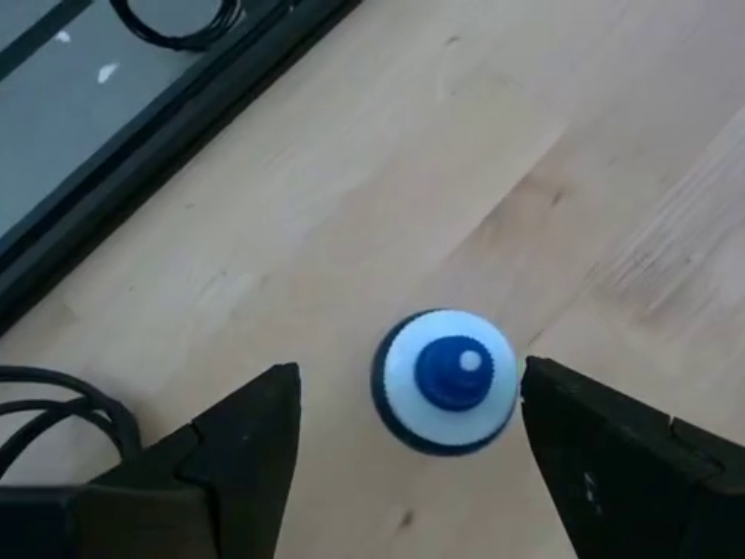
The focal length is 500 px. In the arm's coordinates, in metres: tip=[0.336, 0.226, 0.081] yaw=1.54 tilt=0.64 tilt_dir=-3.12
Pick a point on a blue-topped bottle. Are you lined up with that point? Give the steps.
Blue-topped bottle: pixel (446, 381)
Spot straight below the gripper: (407, 372)
Error right in the image ~ 0.006 m
Error up in the image ~ -0.003 m
Image right, in the arm's axes = (cos(yaw), sin(yaw)) = (cos(1.54), sin(1.54)) = (0.031, 1.000)
Image up, in the arm's axes = (-sin(yaw), cos(yaw)) = (-1.000, 0.031)
Move = error right * image right + error up * image up = 0.006 * (0.031, 1.000) + (-0.003) * (-1.000, 0.031) = (0.003, 0.006) m
Goal = tip + move = (0.336, 0.226) + (0.003, 0.006) = (0.339, 0.232) m
Distance to move = sqrt(0.003**2 + 0.006**2) = 0.007 m
Lined up (within 0.02 m)? 0.007 < 0.02, so yes
